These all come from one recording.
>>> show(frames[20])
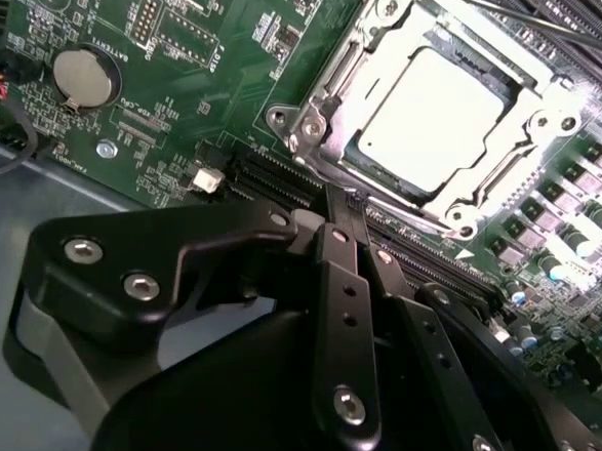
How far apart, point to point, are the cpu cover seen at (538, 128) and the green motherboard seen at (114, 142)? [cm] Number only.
16.1
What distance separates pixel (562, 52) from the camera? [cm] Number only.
13.8
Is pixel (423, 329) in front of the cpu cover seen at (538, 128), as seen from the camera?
Yes.
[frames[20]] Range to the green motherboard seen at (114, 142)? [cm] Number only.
16.1
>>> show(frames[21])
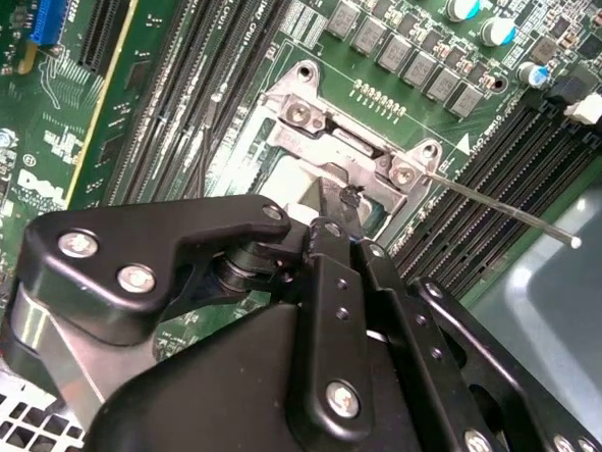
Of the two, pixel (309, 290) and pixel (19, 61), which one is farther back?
pixel (19, 61)
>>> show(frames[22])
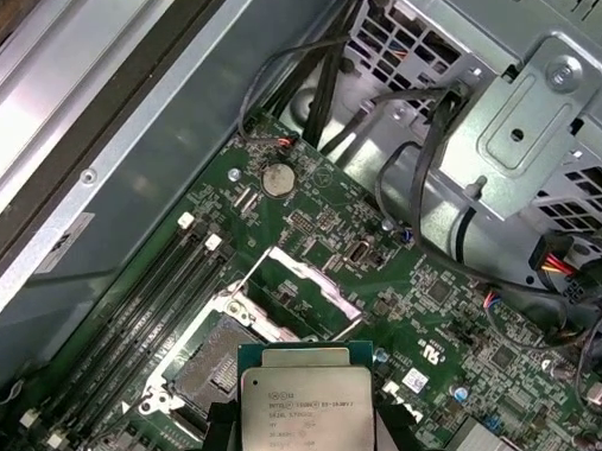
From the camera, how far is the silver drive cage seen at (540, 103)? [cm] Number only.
22.3
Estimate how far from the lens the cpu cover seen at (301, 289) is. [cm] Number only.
29.2
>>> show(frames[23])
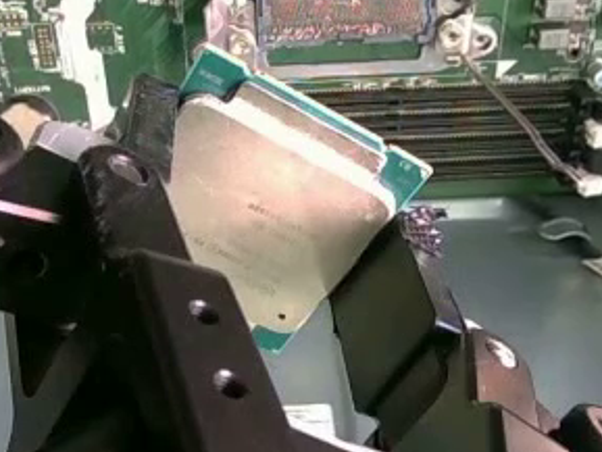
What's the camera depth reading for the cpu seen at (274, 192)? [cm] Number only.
14.5
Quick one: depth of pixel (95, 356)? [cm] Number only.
9.2
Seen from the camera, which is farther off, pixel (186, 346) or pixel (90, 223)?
pixel (90, 223)
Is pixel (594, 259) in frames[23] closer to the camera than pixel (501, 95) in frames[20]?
No.
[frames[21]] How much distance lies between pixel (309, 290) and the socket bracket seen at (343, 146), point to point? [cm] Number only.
7.7
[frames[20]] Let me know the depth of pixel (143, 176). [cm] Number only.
16.8
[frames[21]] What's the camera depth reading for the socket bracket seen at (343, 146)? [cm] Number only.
15.1
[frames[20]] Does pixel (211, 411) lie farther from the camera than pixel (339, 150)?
No.
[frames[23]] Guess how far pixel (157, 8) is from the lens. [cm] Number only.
27.2
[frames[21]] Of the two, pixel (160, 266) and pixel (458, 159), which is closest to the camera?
pixel (160, 266)
